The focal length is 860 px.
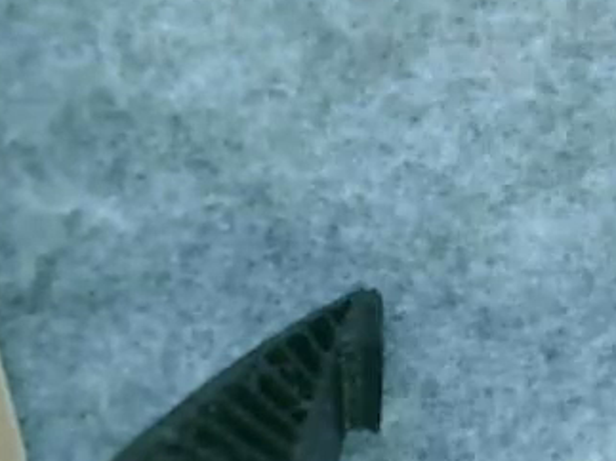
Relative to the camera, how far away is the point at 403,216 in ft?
0.38

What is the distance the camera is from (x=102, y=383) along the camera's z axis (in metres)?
0.13

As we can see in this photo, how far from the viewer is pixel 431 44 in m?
0.11

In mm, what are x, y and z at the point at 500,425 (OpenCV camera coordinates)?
(27, 27, 119)

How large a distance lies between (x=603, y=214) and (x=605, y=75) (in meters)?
0.02

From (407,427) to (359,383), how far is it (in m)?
0.02

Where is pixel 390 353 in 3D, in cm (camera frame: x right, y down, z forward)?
(1.1, 1.7, 12.0)

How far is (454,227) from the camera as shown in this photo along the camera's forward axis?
116mm

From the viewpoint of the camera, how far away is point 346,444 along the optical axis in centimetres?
12.3

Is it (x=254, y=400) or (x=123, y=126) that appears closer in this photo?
(x=254, y=400)

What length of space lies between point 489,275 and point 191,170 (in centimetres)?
4.3

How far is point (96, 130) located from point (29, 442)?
44 mm

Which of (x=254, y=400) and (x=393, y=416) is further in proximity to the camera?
(x=393, y=416)

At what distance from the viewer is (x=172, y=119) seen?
0.390 ft

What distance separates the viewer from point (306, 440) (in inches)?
3.70

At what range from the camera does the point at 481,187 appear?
0.11 m

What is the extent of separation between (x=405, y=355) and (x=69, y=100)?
0.187 feet

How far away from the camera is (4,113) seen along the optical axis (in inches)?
4.80

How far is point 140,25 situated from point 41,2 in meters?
0.01

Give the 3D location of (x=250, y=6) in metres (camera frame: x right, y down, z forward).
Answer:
(-0.008, -0.030, 0.115)
